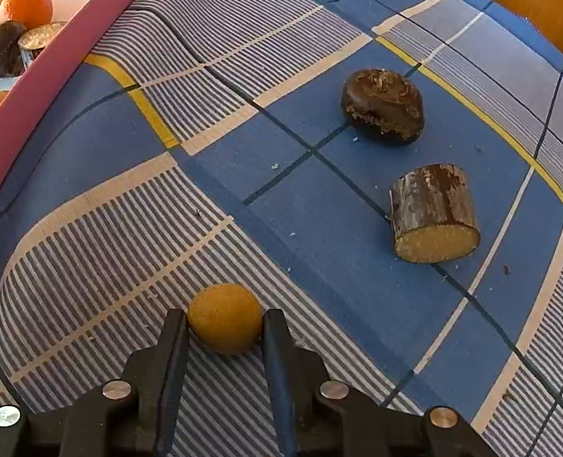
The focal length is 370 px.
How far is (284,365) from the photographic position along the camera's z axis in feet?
0.297

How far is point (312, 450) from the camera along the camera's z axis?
0.067 m

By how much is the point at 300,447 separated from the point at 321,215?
100 millimetres

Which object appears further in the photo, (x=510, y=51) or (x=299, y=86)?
(x=510, y=51)

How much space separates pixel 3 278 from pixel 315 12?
0.783 feet

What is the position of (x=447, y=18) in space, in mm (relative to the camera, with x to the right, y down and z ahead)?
(145, -169, 245)

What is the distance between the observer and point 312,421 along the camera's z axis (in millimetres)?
74

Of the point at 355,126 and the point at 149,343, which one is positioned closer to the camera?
the point at 149,343

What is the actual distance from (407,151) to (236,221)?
94 millimetres

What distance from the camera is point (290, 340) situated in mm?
102

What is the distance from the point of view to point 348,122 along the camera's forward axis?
177mm

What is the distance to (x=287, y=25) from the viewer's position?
0.688 feet

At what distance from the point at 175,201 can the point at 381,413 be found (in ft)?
0.366

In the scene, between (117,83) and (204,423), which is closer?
(204,423)

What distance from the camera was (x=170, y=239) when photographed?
13.8 centimetres

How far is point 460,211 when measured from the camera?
0.124 m

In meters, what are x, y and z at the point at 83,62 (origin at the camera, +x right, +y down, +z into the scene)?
(-0.107, -0.093, 0.167)
